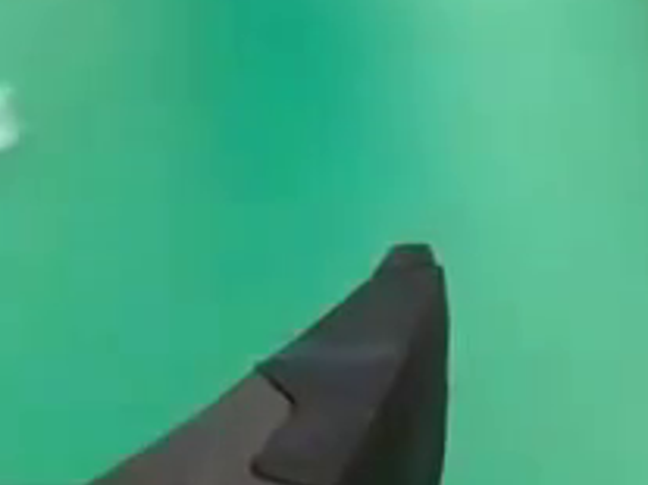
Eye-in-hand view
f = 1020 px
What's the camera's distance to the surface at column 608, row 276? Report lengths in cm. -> It's 25.2 centimetres away.
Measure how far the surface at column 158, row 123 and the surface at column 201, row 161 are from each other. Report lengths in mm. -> My estimate is 22 millimetres.
